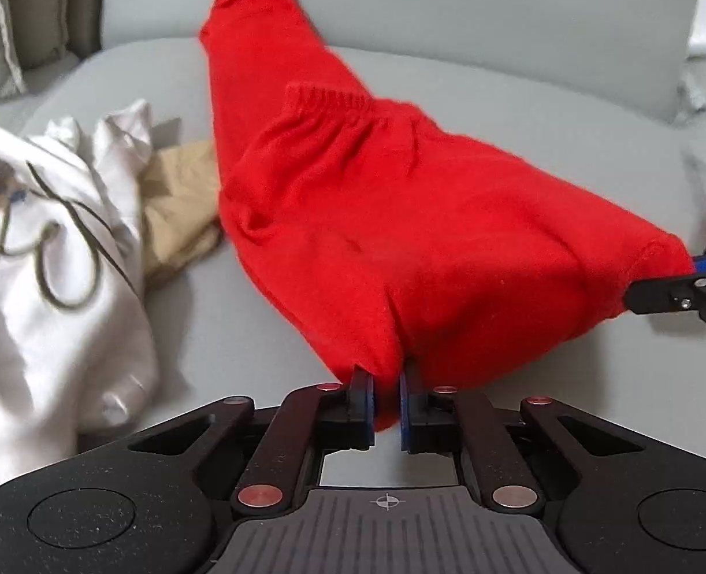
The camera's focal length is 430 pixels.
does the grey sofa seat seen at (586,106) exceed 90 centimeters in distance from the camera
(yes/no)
No.
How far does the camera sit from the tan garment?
25.6 centimeters.
